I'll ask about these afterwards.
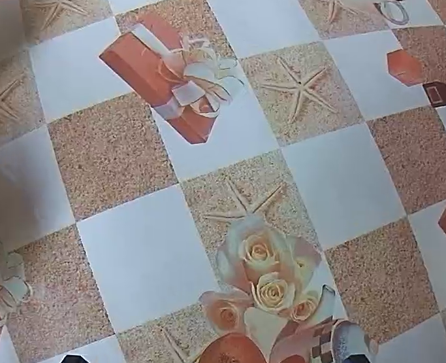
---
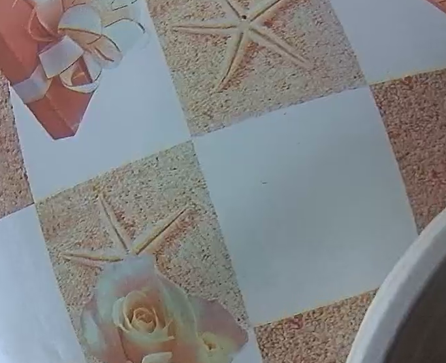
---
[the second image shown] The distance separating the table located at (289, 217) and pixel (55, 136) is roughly 3.6 inches.
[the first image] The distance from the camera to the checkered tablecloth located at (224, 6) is 11.2 inches.
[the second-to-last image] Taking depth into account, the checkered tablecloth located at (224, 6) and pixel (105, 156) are 5.6 inches apart.
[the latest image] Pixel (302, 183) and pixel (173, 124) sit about 1.9 inches from each other.
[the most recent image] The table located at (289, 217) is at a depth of 5.3 inches.
